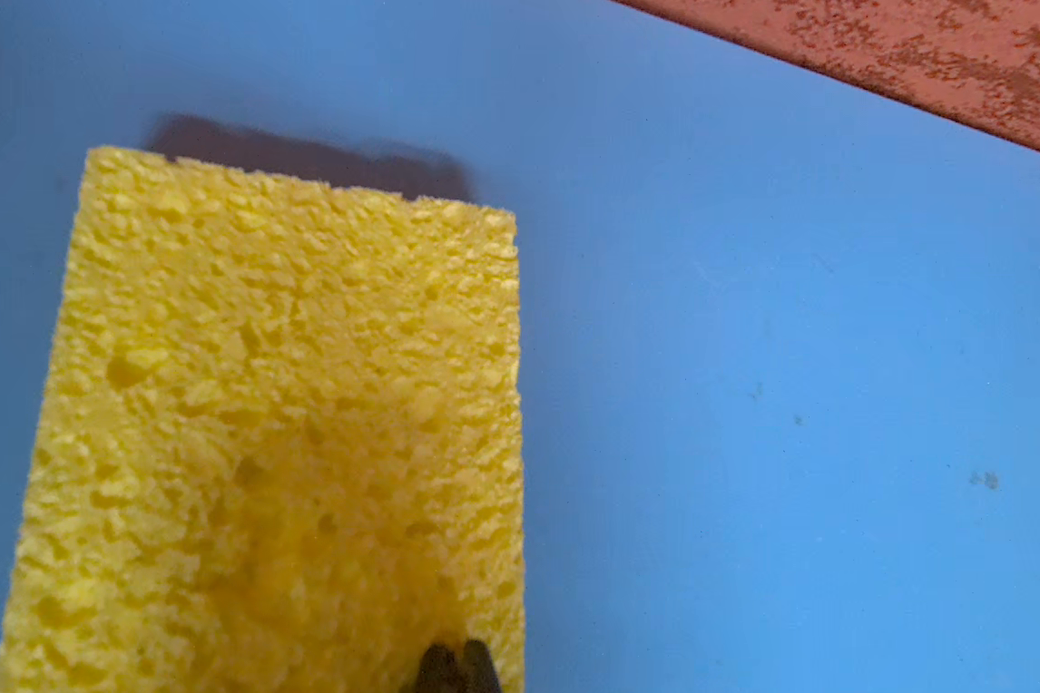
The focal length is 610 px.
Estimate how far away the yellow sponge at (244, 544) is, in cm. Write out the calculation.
Actual size ≈ 7.3 cm
Edge pixels: (24, 509), (523, 590)
Apparent size = √((523 - 24)² + (590 - 509)²) = 506 px
Depth = focal length · actual size / apparent size = 610 · 7.3 / 506 = 8.8 cm
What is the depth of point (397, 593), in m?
0.093
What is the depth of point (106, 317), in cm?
9.1
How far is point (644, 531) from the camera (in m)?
0.126
